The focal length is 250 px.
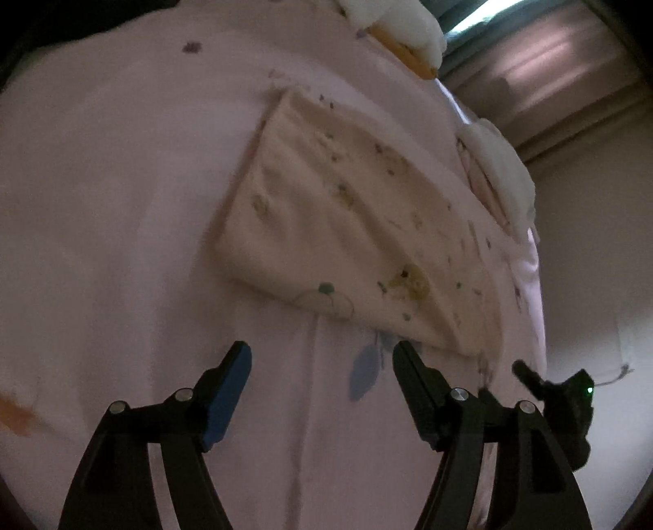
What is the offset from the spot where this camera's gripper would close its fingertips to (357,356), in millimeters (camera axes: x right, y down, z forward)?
(21, 17, 30)

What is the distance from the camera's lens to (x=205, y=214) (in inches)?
5.25

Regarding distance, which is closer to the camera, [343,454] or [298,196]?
[343,454]

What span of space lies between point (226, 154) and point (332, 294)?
125 millimetres

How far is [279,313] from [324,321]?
2.9cm

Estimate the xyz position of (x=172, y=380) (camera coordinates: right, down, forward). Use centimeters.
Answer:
(-7.3, 4.8, 9.6)

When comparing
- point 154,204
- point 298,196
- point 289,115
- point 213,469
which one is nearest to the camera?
point 213,469

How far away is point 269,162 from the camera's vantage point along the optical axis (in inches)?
6.63

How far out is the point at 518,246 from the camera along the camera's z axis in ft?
1.975

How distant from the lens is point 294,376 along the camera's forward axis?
13.2 centimetres

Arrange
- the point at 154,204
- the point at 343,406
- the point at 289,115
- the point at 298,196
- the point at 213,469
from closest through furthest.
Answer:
the point at 213,469, the point at 154,204, the point at 343,406, the point at 298,196, the point at 289,115

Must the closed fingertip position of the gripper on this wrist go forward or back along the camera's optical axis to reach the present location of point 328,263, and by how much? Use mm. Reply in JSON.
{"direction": "forward", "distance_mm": 40}

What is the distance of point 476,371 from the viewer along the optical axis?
0.256 m

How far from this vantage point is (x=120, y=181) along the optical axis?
0.338 feet

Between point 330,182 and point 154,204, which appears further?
point 330,182

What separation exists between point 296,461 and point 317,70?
46.5 centimetres

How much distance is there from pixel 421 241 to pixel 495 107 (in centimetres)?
132.8

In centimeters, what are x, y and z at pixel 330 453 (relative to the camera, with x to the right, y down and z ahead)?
(0.3, 10.4, 12.5)

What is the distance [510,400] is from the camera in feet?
1.037

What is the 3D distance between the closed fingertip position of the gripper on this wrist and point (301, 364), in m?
0.021

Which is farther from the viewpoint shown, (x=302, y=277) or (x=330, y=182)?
(x=330, y=182)

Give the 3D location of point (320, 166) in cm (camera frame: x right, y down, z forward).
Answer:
(-0.5, -9.5, 19.7)

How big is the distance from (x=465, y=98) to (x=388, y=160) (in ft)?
3.812

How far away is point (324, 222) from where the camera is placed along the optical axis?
7.10 inches

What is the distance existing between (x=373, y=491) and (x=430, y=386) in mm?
122

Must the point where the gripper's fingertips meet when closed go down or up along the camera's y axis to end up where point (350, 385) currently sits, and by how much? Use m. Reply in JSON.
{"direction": "down", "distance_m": 0.033}

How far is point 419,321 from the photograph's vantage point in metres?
0.206
